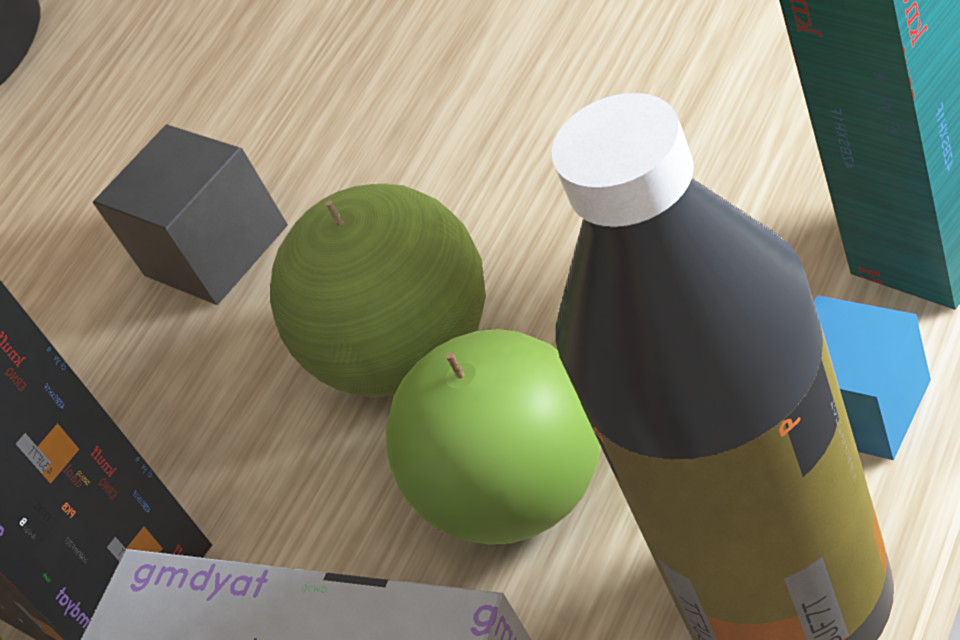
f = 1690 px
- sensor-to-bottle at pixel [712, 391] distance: 40.3 cm
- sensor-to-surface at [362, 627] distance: 46.8 cm
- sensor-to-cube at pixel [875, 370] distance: 52.5 cm
